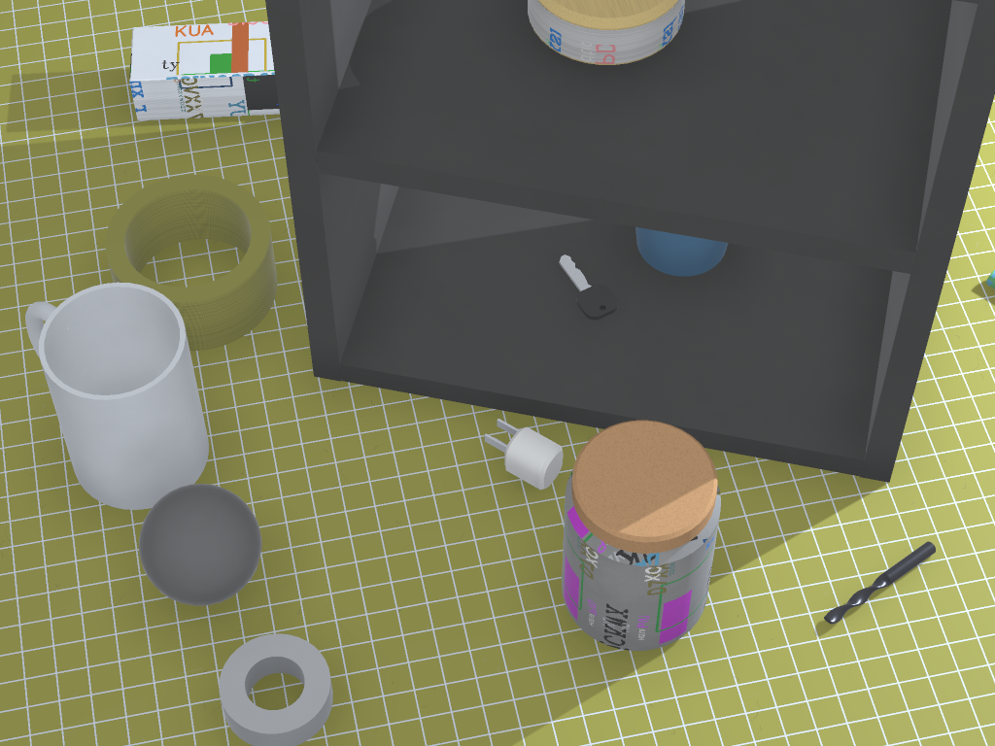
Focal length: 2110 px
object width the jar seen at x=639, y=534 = 3.1 in.
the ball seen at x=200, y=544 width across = 2.6 in.
